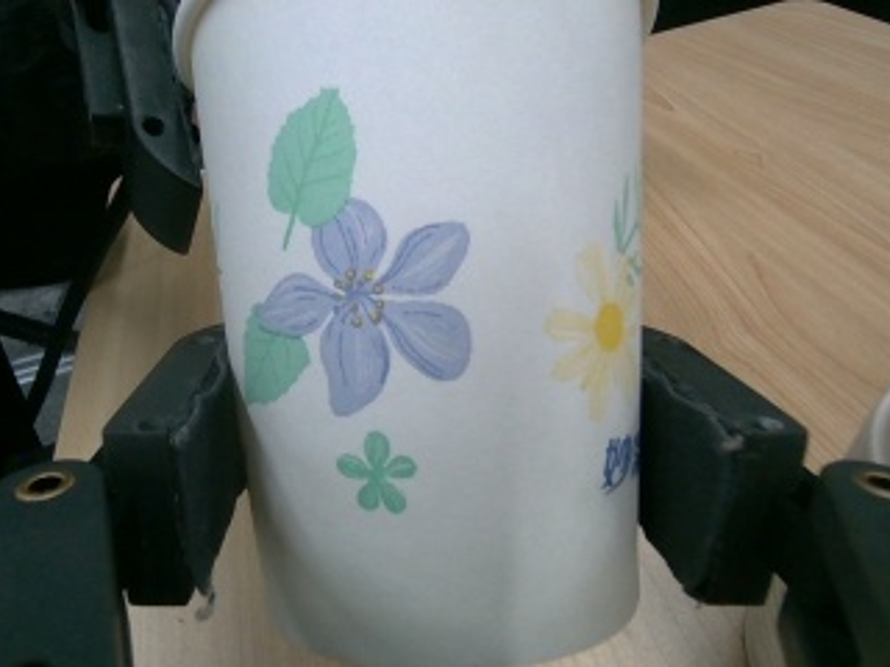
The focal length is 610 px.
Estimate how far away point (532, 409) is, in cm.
6.4
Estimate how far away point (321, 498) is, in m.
0.07
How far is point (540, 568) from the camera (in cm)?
6.9
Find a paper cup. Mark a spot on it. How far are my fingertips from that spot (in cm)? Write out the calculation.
Where the fingertips would meet: at (422, 368), depth ~ 11.2 cm
Paper cup: at (421, 126), depth ~ 5.8 cm
Ahead = object depth - fingertip depth = 5.8 - 11.2 = -5.4 cm
Right of the fingertips ~ -0.4 cm
Down from the fingertips ~ -2.6 cm
Distance = sqrt(ahead**2 + right**2 + down**2) = sqrt((-5.4)**2 + (-0.4)**2 + (-2.6)**2) = 6.0 cm
